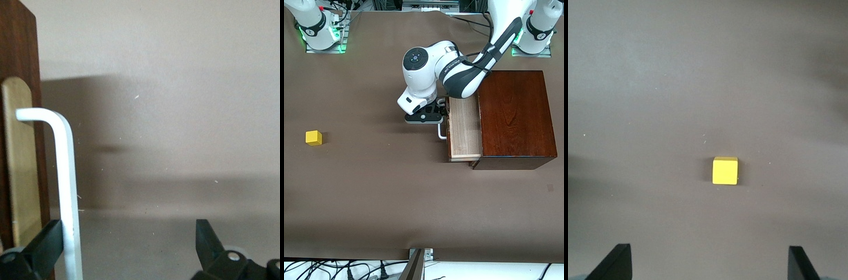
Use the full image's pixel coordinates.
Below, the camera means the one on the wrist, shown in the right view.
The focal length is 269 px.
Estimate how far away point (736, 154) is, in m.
0.579
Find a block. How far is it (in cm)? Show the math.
Location: (725, 170)
Edge pixels: (725, 157), (725, 184)
Size in the image = 184 - 157 = 27 px
Actual size ≈ 5.6 cm
Depth = focal length * actual size / size in the image = 269 * 5.6 / 27 = 55.8 cm
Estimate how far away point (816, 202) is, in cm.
59.0
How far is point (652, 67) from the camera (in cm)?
55.5
